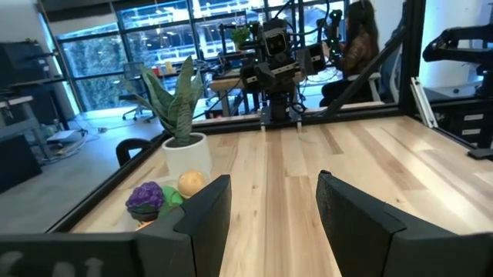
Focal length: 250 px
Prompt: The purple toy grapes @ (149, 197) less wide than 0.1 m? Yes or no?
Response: Yes.

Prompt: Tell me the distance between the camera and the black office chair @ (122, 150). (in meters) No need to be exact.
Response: About 0.68 m.

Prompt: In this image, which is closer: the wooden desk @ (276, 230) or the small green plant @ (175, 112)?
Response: The wooden desk, it seems.

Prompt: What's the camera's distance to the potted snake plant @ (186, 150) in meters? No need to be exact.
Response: Depth: 0.50 m.

